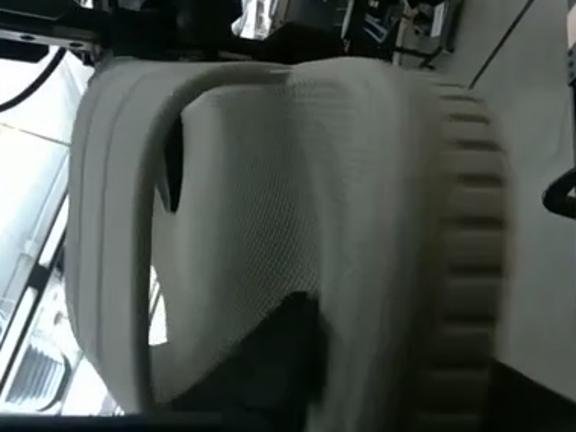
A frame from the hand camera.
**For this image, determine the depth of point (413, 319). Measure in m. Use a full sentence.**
In this image, the depth of point (413, 319) is roughly 0.071 meters.

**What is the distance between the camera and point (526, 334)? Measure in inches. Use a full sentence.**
Measured from the camera, point (526, 334) is 89.5 inches away.

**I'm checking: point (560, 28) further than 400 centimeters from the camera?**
No.

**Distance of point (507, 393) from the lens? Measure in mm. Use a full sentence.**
The depth of point (507, 393) is 64 millimeters.

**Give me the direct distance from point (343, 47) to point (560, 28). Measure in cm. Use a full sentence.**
The segment joining point (343, 47) and point (560, 28) has a length of 283.3 centimeters.

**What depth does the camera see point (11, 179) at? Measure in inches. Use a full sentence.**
The distance from the camera to point (11, 179) is 125.1 inches.

